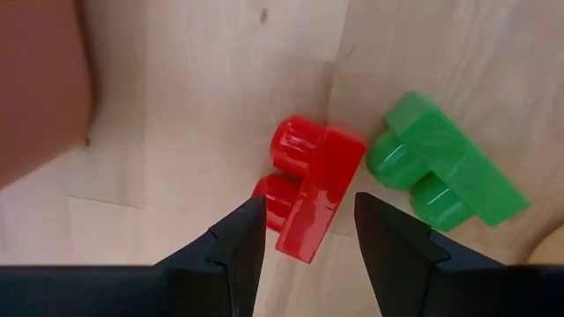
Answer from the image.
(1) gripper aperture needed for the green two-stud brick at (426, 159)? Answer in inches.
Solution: 1.5 in
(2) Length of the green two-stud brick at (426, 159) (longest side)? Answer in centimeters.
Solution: 6.3 cm
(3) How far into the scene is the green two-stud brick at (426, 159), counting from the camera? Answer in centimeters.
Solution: 11.7 cm
